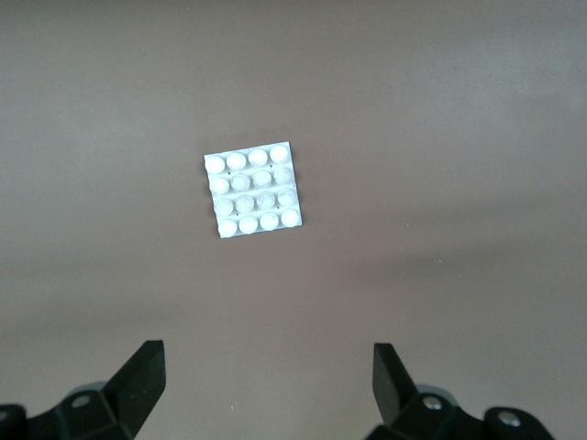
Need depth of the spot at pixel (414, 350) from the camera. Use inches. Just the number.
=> 23.3
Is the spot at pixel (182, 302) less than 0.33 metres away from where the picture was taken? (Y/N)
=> N.
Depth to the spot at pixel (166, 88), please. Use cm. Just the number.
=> 51.1
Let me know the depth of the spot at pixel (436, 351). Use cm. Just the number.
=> 59.3
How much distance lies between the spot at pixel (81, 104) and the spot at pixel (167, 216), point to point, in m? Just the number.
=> 0.202
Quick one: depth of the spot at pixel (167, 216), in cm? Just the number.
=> 54.6
